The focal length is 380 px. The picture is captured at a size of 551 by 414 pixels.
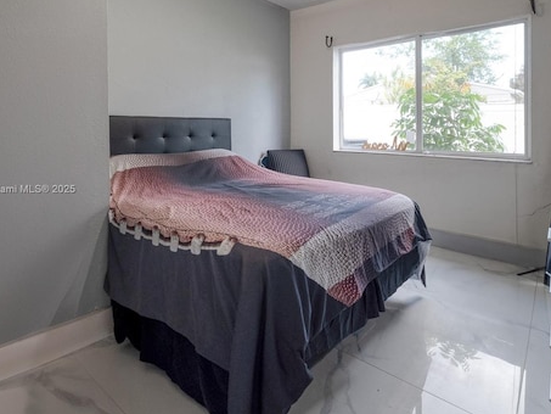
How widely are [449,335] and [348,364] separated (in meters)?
0.63

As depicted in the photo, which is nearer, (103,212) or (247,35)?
(103,212)

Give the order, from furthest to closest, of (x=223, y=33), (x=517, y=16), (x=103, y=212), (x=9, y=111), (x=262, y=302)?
(x=223, y=33), (x=517, y=16), (x=103, y=212), (x=9, y=111), (x=262, y=302)

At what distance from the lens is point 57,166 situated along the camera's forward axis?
185 centimetres

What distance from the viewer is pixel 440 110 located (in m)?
3.31

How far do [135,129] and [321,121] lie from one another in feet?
6.56

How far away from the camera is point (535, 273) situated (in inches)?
108

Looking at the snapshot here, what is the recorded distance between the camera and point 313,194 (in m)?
2.28

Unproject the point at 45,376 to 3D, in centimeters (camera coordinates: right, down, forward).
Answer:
(-100, 74, 179)

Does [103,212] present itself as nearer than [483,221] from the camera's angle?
Yes

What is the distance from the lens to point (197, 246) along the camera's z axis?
1532mm

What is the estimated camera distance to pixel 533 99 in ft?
8.98

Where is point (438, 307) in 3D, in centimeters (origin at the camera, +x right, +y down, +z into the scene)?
(102, 62, 230)

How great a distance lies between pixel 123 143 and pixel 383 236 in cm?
196

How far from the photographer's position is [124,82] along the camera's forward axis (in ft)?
9.35

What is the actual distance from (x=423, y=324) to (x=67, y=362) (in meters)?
1.82

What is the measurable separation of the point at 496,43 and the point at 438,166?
3.66 ft

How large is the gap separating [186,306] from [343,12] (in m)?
3.42

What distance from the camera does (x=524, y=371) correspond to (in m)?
1.65

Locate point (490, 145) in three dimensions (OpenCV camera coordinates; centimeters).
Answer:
(185, -53, 308)

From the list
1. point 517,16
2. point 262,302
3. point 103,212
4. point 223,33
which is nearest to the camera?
point 262,302

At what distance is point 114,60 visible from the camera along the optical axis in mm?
2792

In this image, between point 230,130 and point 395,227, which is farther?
point 230,130
